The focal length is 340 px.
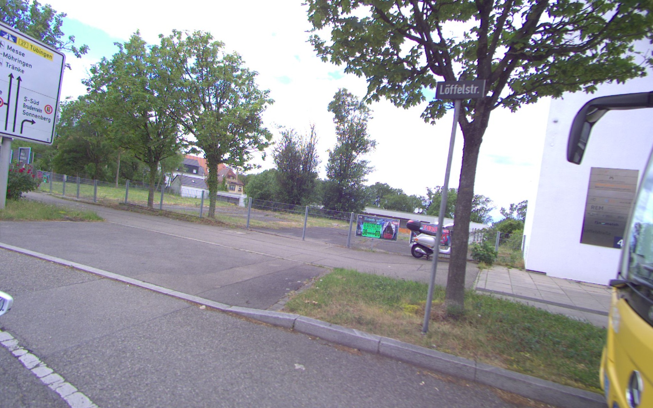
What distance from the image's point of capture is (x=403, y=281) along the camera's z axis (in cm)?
631

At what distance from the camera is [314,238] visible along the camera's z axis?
13.8 metres

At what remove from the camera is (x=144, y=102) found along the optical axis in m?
12.3

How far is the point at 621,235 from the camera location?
28.7 feet

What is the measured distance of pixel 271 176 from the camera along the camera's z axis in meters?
42.7

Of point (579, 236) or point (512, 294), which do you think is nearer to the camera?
point (512, 294)

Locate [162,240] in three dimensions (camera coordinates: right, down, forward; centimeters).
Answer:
(-424, 68, 863)

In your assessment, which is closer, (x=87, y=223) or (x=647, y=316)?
(x=647, y=316)

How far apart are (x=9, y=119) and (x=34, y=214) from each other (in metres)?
2.81

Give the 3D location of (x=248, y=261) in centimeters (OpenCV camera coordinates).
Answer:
(-172, 99, 722)

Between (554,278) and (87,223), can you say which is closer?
(554,278)

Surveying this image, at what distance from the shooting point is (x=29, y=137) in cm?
1054

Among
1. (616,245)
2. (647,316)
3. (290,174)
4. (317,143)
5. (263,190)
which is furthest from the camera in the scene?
(263,190)

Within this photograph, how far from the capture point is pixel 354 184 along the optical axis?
125ft

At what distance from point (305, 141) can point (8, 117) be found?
3306 centimetres

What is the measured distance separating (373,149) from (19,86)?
30.9 metres

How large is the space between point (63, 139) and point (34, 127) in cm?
5795

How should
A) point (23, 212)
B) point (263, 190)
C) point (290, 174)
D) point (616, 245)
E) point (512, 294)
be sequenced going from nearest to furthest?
point (512, 294), point (616, 245), point (23, 212), point (290, 174), point (263, 190)

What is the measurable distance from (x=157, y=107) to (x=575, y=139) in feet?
43.6

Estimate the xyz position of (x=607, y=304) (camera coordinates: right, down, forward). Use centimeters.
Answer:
(541, 170, 650)

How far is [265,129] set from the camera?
1691 cm

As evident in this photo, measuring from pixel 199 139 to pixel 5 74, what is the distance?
602cm

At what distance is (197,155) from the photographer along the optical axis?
14.2 metres
